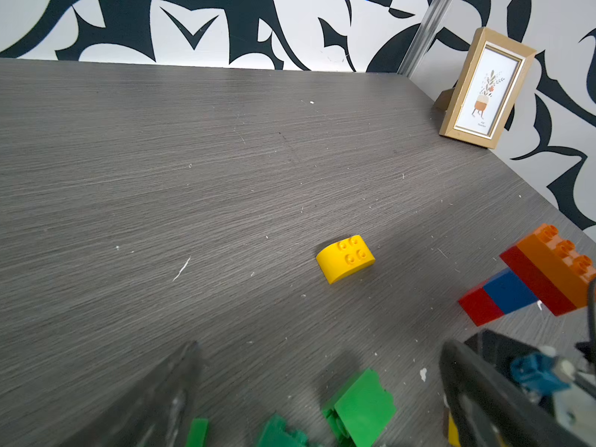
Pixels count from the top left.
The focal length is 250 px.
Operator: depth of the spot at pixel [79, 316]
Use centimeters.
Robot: 19.9 cm
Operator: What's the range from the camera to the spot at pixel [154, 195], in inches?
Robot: 10.7 in
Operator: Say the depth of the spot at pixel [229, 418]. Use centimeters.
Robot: 18.4 cm
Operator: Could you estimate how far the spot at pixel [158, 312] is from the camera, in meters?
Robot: 0.211 m
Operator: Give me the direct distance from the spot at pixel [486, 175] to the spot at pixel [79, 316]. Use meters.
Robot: 0.647 m
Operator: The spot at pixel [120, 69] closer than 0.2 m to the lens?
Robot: no
